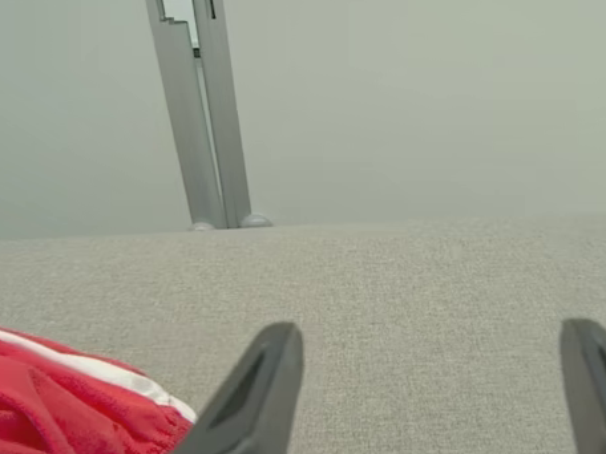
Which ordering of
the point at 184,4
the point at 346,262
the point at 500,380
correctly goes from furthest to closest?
1. the point at 184,4
2. the point at 346,262
3. the point at 500,380

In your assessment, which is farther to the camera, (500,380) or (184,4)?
(184,4)

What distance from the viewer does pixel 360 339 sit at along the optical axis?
31.4 cm

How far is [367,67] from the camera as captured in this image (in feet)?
2.169

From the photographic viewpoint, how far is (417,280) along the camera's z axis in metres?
0.363

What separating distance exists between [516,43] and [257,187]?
1.004ft

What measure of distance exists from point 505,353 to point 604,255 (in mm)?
132

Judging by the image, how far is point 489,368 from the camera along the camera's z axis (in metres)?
0.287

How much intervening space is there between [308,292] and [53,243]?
184 millimetres

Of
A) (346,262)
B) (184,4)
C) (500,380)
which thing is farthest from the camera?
(184,4)

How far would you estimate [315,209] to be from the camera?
2.385 ft

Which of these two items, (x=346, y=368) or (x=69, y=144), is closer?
(x=346, y=368)

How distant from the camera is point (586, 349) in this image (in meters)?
0.093

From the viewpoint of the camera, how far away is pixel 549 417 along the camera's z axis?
0.256 m

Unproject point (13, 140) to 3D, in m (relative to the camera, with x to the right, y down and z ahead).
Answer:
(-0.275, -0.082, 0.685)

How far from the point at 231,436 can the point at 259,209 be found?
64.4 cm

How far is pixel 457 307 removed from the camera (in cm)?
33.4

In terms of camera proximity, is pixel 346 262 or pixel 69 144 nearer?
pixel 346 262

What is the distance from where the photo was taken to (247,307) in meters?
0.345

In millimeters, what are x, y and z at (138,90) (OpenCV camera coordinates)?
(-153, -128, 666)

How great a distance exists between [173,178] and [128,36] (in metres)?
0.140

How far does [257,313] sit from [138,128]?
1.289ft

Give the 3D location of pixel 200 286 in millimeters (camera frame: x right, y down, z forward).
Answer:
(-56, 33, 371)
